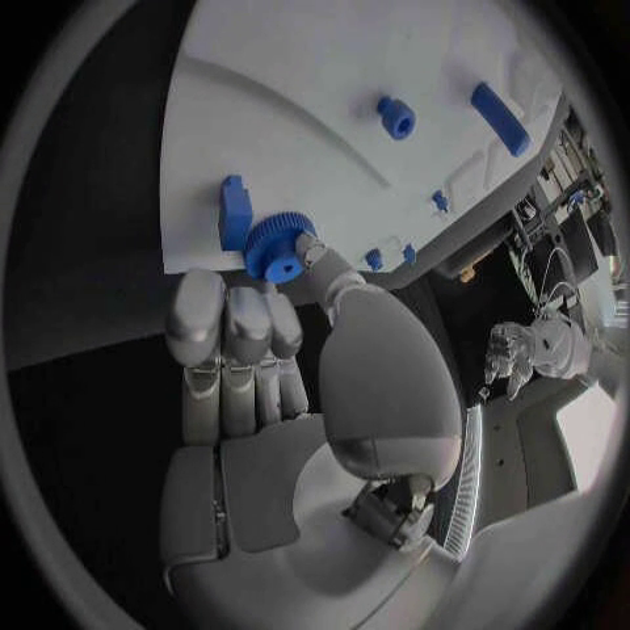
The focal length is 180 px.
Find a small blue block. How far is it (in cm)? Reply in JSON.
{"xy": [234, 209], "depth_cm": 6.6}
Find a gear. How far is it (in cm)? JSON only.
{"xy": [277, 246], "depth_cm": 12.2}
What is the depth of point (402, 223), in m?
0.183
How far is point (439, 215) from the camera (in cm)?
18.9
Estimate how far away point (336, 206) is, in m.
0.125
